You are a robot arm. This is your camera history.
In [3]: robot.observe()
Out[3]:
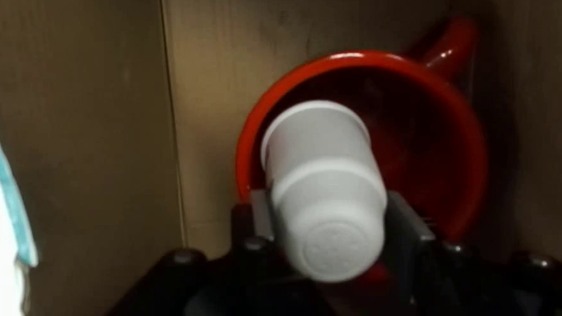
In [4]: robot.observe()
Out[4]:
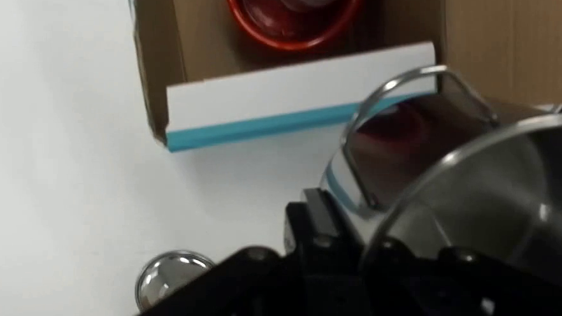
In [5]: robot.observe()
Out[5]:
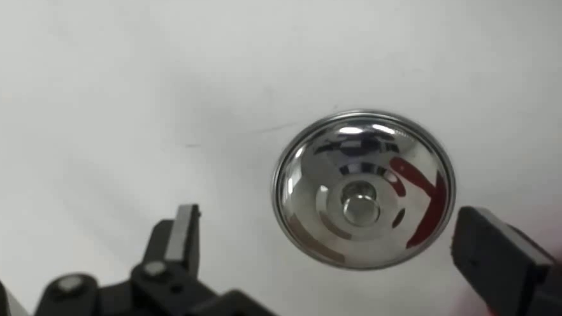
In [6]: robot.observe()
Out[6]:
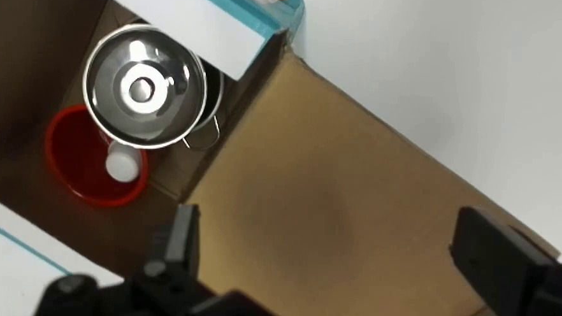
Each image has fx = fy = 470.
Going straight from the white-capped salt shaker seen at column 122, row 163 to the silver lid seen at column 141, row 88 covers 7.3 cm.
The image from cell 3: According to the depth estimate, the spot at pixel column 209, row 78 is 24.9 cm from the camera.
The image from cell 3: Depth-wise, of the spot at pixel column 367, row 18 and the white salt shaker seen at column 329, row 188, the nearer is the white salt shaker seen at column 329, row 188.
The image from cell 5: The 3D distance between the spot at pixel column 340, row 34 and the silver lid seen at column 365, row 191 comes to 8.1 cm.
